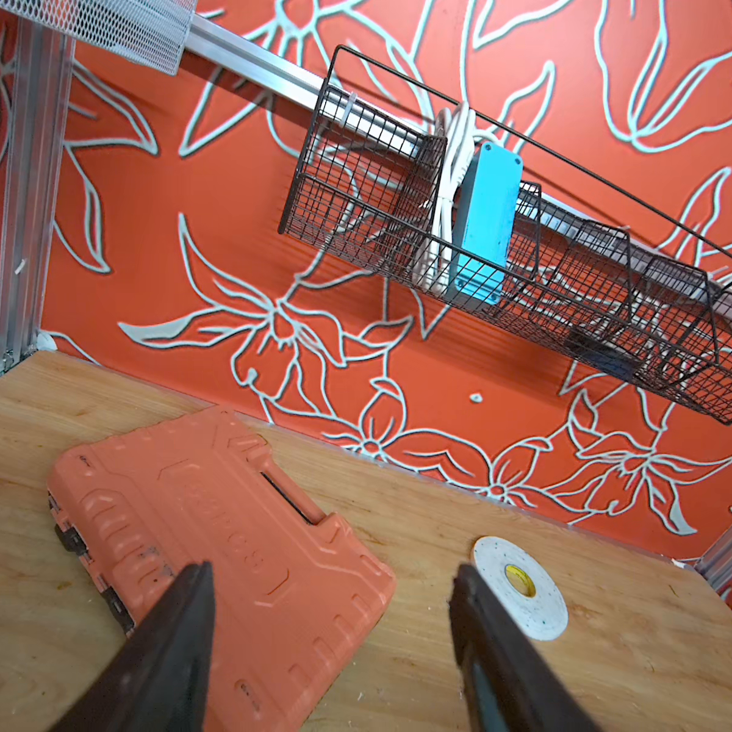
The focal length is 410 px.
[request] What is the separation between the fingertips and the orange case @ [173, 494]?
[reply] 0.300m.
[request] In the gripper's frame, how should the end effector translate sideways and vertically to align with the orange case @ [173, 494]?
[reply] Left 0.141m / down 0.172m.
